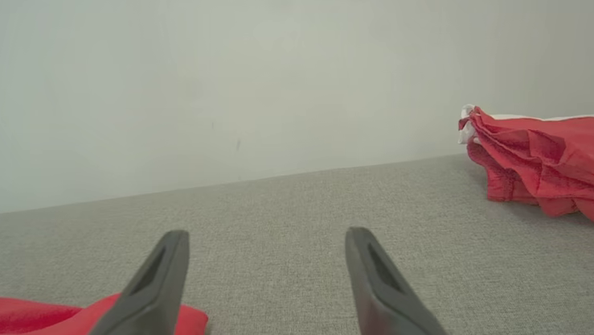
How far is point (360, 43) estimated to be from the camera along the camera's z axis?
0.592 meters

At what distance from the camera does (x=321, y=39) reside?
1.937ft

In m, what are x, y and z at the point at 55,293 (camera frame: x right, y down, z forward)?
(-0.182, 0.093, 0.278)

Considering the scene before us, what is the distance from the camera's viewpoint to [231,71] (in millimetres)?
604

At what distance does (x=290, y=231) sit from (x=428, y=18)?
40.1cm

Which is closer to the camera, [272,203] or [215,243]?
[215,243]

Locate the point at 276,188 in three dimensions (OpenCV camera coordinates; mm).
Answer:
(-22, 22, 434)

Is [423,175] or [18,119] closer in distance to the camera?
[423,175]

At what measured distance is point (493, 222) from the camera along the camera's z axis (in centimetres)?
30.9

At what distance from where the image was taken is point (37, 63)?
1.965ft

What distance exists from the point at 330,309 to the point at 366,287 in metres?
0.162

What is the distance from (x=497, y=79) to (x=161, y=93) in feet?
1.615

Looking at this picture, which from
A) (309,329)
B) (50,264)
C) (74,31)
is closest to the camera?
(309,329)

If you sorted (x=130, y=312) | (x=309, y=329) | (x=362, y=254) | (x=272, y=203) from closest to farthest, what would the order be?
(x=130, y=312), (x=362, y=254), (x=309, y=329), (x=272, y=203)

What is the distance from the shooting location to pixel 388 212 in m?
0.342

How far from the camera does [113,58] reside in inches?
23.56

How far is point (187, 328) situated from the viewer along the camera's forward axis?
0.690 ft

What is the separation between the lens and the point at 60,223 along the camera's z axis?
0.399 metres

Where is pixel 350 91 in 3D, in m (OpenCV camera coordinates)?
(0.078, -0.110, 0.612)

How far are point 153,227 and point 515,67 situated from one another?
54.1cm

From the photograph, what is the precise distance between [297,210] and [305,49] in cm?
30.6

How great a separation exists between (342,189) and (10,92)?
0.548 metres

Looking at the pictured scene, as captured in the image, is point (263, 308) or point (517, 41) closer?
point (263, 308)
